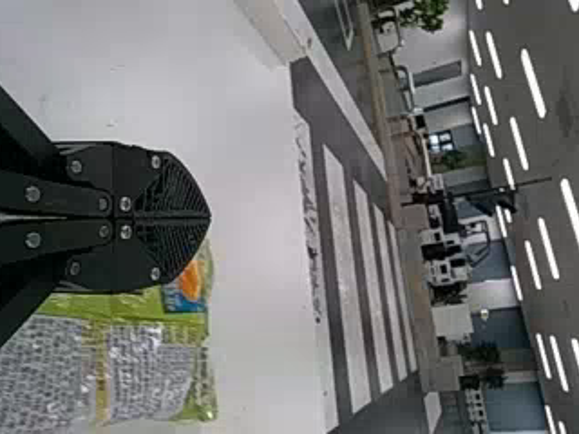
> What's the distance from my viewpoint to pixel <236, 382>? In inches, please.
15.6 in
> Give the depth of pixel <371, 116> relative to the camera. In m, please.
6.550 m
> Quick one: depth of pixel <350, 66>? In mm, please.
5578 mm
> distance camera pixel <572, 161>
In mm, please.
5097 mm
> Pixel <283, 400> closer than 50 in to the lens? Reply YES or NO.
YES
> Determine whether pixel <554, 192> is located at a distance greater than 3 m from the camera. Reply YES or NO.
YES
